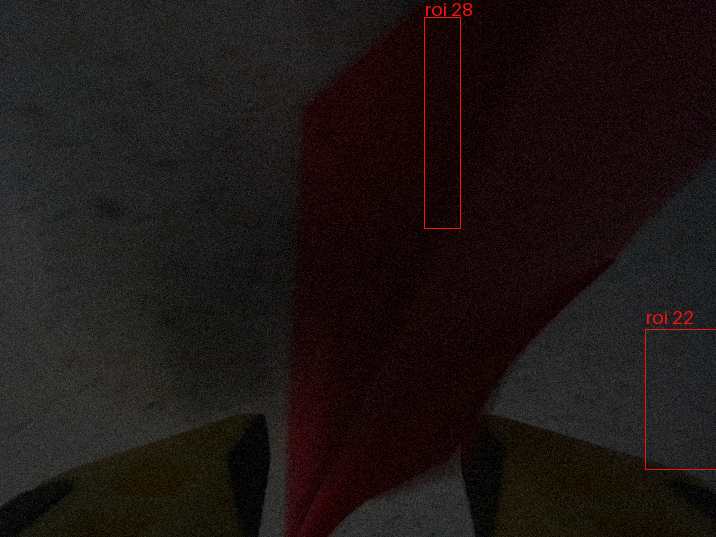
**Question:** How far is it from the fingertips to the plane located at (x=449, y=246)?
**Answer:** approx 0.045 m

